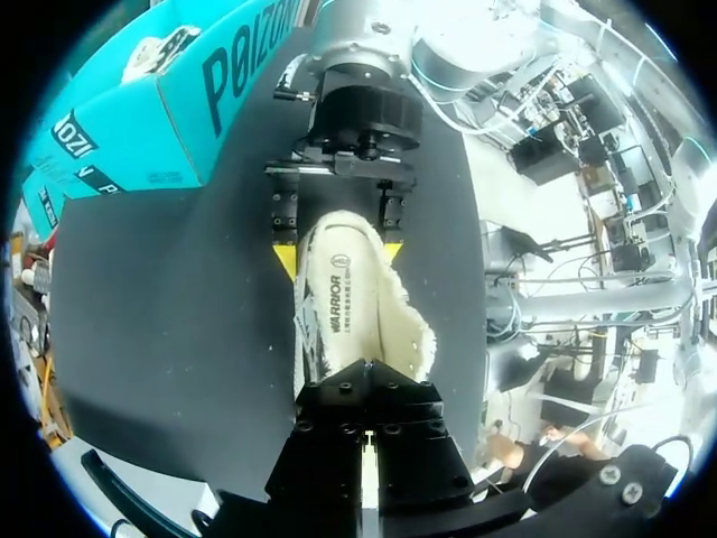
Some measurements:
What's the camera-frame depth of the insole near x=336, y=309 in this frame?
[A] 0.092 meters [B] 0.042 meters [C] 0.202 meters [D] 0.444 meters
C

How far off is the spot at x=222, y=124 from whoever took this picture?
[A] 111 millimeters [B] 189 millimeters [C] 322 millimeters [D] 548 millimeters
B

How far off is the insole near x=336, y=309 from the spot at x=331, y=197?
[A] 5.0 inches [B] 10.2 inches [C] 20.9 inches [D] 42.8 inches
A

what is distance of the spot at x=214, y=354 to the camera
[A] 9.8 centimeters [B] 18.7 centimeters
B

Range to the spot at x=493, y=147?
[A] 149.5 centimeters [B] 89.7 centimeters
A

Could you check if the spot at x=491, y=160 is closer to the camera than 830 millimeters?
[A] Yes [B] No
B

